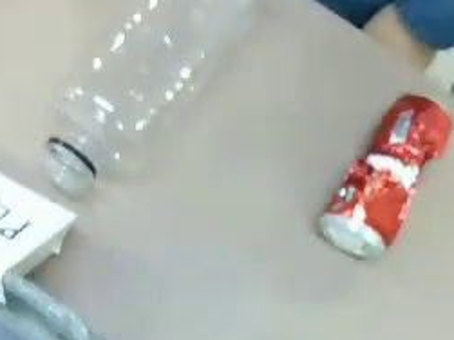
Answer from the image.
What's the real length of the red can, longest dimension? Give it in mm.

134 mm

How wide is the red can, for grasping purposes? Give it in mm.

48 mm

